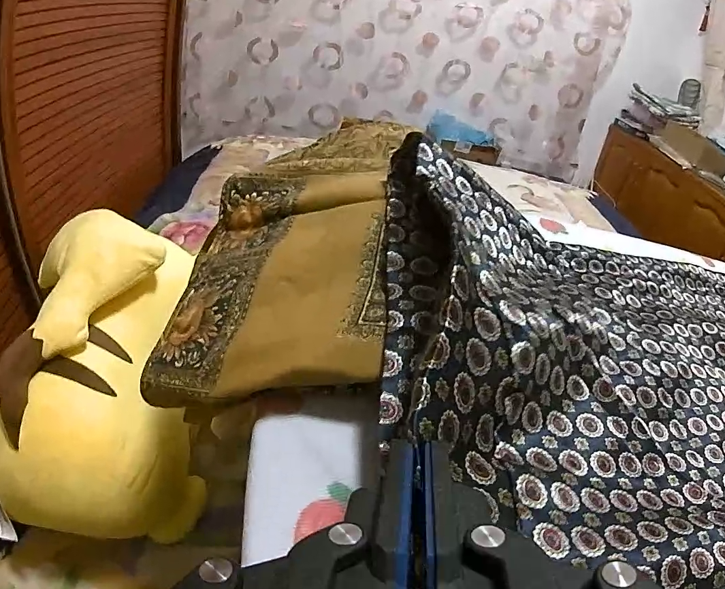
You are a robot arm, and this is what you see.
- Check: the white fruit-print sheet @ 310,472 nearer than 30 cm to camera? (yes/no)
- Yes
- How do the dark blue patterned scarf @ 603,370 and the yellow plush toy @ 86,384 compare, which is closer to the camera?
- The dark blue patterned scarf is in front.
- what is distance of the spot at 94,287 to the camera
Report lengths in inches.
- It's about 13.7 in away.
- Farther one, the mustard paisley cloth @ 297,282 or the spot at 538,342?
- The more distant is the mustard paisley cloth @ 297,282.
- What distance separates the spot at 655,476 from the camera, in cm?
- I'd estimate 16.1 cm.
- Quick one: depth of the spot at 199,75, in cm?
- Maybe 177.9 cm.
